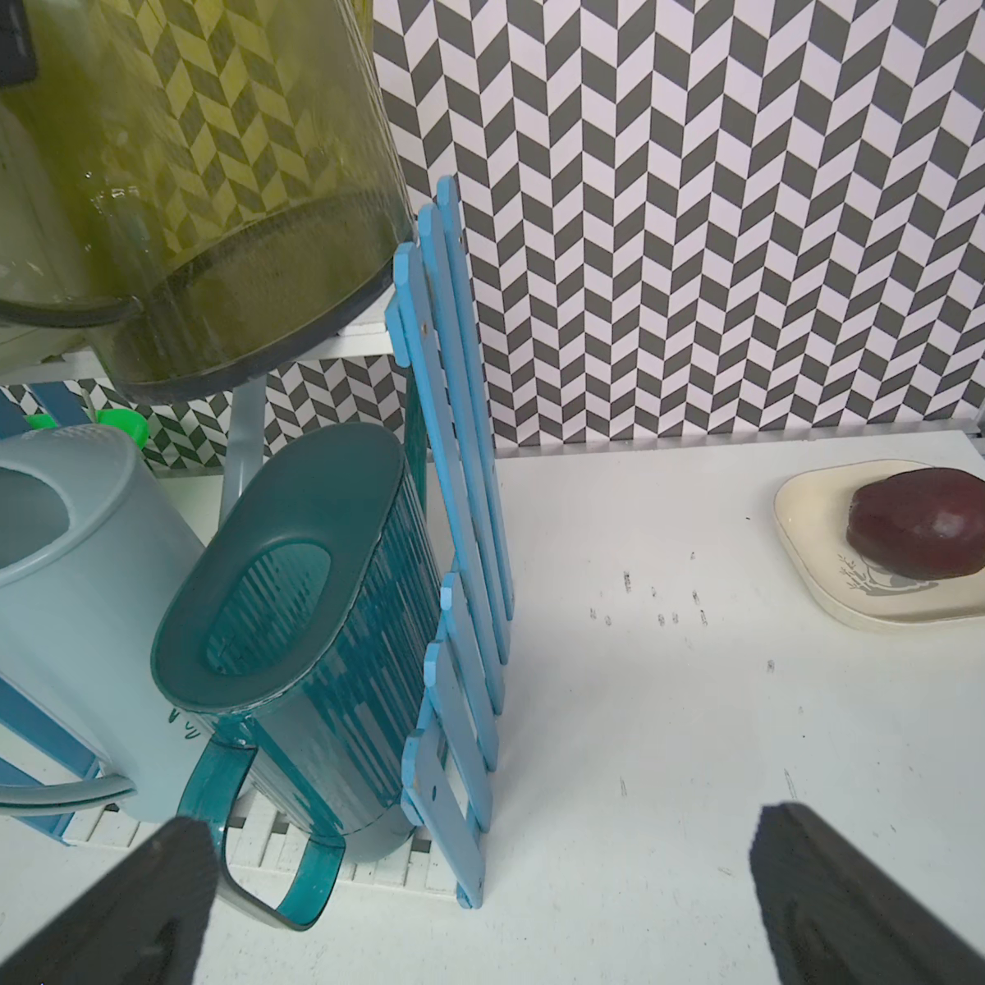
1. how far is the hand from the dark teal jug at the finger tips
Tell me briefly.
Roughly 14.1 centimetres.
